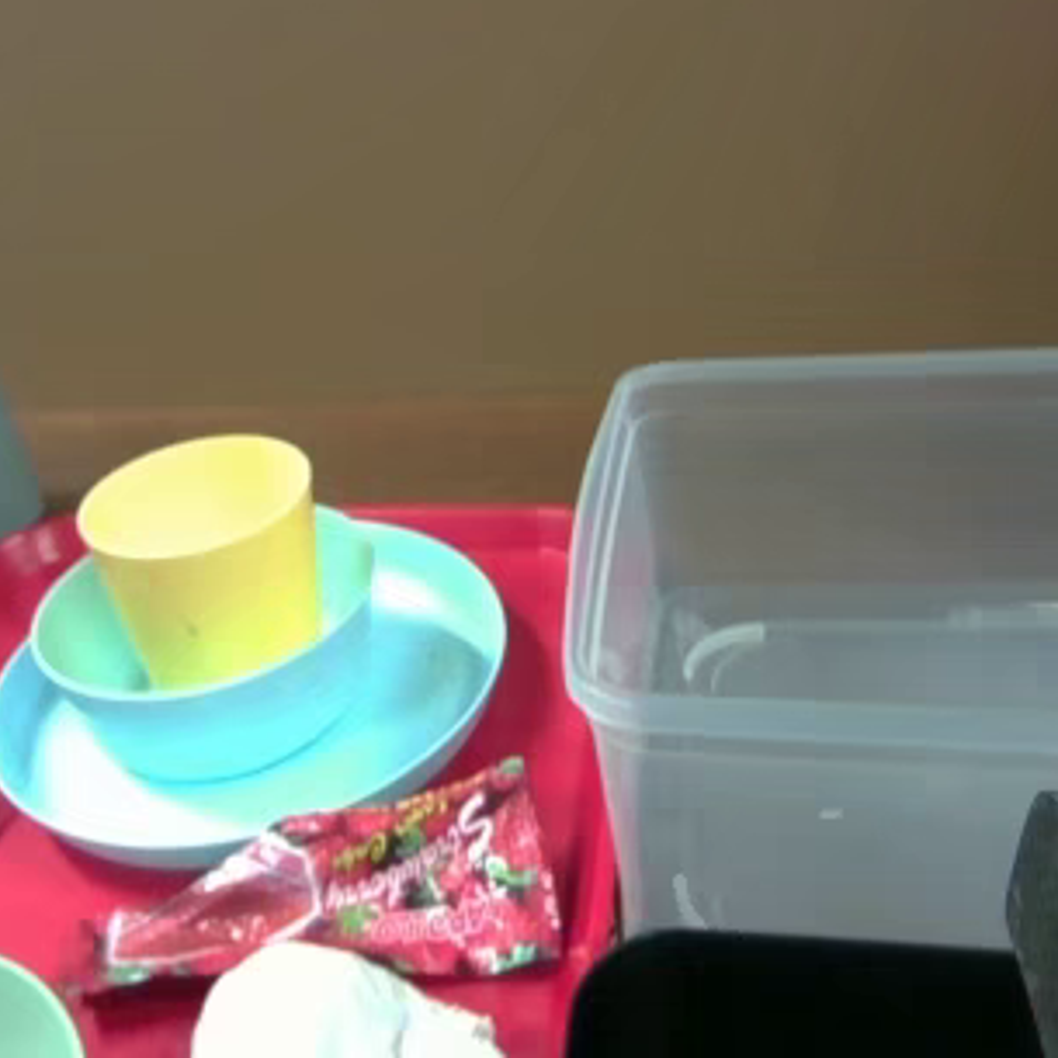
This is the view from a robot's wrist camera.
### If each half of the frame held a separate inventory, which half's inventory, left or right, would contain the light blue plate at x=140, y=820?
Left.

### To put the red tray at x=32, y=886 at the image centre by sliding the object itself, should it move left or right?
Right.

